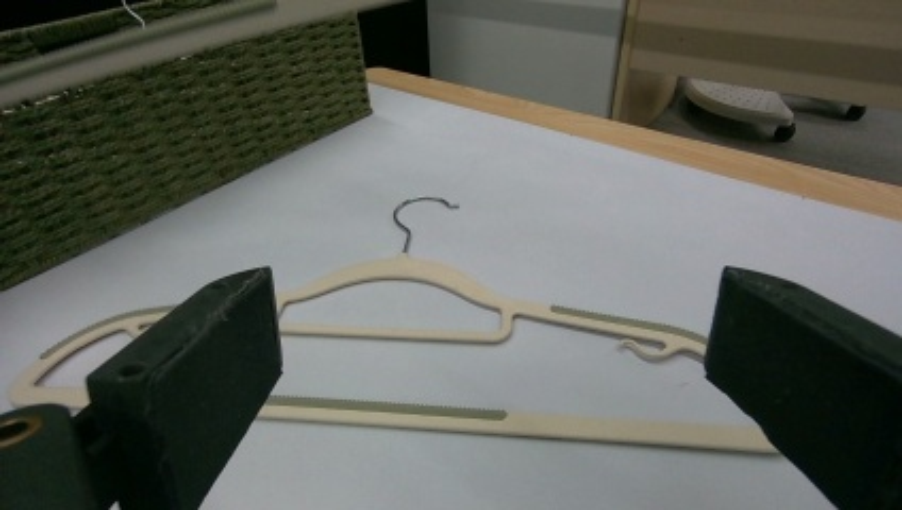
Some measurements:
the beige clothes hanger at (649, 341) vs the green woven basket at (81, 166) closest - the beige clothes hanger
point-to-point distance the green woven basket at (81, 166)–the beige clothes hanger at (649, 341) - 412 millimetres
